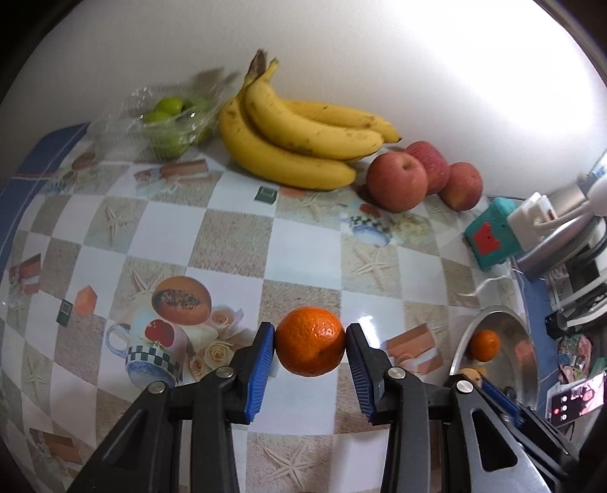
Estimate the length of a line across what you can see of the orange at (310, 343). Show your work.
True size ≈ 3.7 cm
Opposite edges: (310, 306), (310, 376)
Size in pixels = 376 - 306 = 70 px
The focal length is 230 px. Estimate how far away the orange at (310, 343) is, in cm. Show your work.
Depth = focal length × true size / size in pixels = 230 × 3.7 / 70 = 12.2 cm
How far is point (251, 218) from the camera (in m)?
0.21
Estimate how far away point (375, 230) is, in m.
0.24
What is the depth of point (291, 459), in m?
0.13
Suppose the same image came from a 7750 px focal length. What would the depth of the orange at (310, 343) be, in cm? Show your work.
Depth = focal length × true size / size in pixels = 7750 × 3.7 / 70 = 409.6 cm
